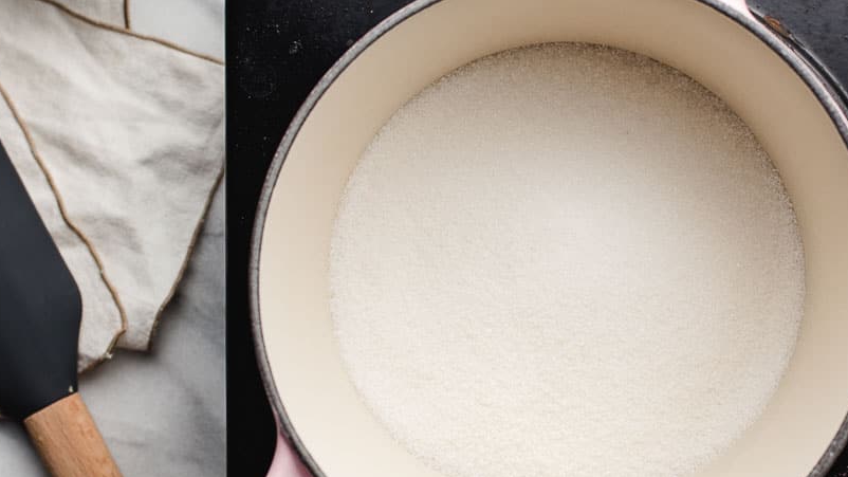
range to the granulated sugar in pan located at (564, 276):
47.0 centimeters.
